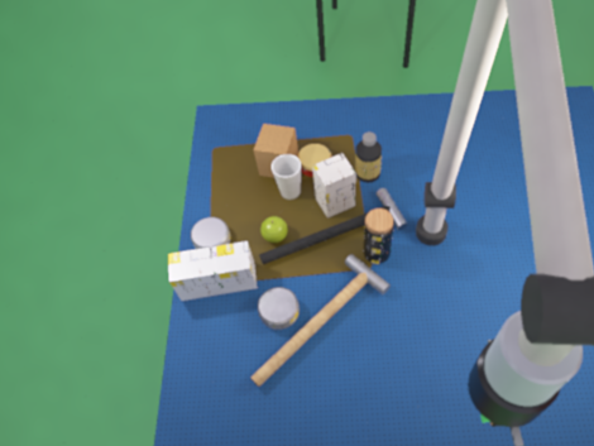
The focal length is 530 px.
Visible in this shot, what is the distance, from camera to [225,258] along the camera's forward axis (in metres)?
1.115

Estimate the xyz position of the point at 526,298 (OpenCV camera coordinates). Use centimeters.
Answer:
(18.1, 6.0, 40.8)

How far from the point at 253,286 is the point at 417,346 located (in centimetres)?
37.2

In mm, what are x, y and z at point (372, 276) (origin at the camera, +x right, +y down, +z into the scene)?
(161, 114, 1135)

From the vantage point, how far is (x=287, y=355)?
1062 millimetres

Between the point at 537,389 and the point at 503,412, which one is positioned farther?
the point at 503,412

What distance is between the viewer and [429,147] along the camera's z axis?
1353mm

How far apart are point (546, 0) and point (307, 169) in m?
0.835

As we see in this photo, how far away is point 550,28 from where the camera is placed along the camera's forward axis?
48.7 cm

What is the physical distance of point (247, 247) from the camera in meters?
1.126

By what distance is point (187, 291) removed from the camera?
1142 mm

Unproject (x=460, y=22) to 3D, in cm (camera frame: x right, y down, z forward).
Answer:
(78.5, -96.4, 255.9)

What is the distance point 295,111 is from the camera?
1.460 meters

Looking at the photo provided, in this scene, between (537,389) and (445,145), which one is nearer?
(537,389)

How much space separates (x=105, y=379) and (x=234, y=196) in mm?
846

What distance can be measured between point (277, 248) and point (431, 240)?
1.130 feet

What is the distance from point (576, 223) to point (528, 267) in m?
0.804

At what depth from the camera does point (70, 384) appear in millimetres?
1745

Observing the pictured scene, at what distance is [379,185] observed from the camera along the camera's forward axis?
130.1 cm

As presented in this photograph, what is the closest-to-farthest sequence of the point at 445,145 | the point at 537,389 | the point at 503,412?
the point at 537,389, the point at 503,412, the point at 445,145

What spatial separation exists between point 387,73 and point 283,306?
1606 millimetres

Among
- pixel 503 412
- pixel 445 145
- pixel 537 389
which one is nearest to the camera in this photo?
pixel 537 389
